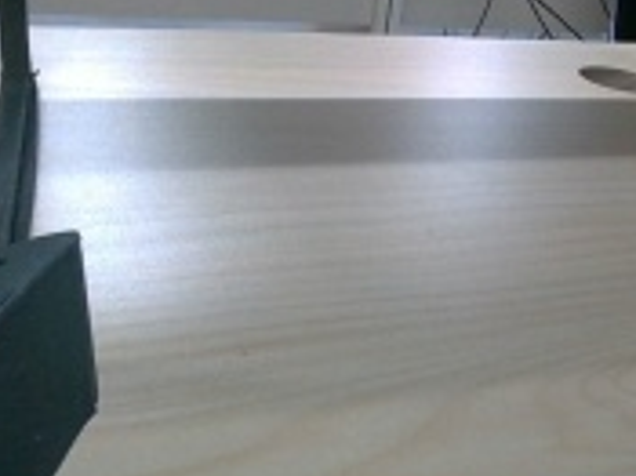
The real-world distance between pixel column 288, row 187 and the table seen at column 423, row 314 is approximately 10 cm.
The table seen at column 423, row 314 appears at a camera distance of 26 cm.
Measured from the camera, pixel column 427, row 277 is 28 cm away.
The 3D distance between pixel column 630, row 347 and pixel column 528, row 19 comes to 143 cm.
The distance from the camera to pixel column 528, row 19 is 156 cm.
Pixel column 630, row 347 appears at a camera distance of 25 cm.
